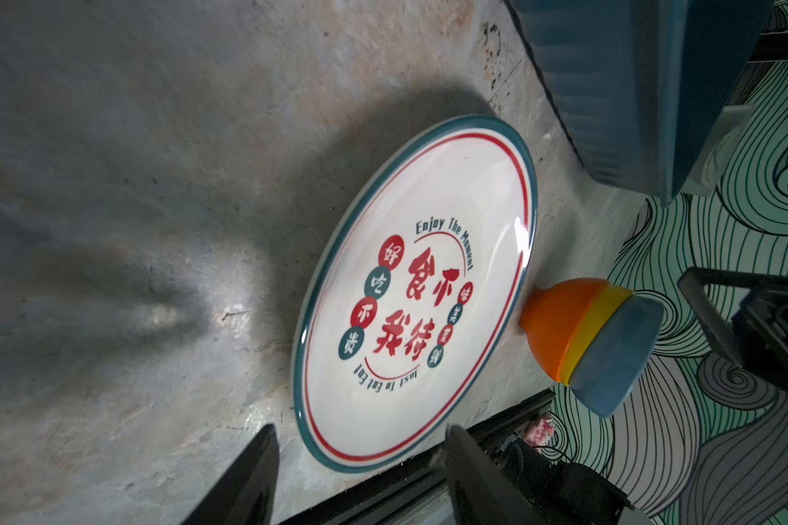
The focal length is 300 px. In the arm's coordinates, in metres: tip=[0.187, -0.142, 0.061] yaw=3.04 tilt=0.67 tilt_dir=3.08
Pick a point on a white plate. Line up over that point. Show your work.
White plate: pixel (416, 291)
Spot straight below the gripper: (305, 375)
Gap right in the image ≈ 0.086 m
Gap up in the image ≈ -0.001 m
Image right, in the arm's axes = (cos(yaw), sin(yaw)) = (cos(3.04), sin(3.04)) = (-0.995, 0.101)
Image up, in the arm's axes = (-sin(yaw), cos(yaw)) = (-0.101, -0.995)
Move = gap right · image right + gap up · image up = 0.086 · (-0.995, 0.101) + (-0.001) · (-0.101, -0.995) = (-0.085, 0.010) m
New position = tip + move = (0.187, -0.142) + (-0.085, 0.010) = (0.102, -0.132) m
Length of the move = √((-0.085)² + 0.010²) = 0.086 m
Lined up to begin with (within 0.02 m)? 0.086 ≥ 0.02, so no
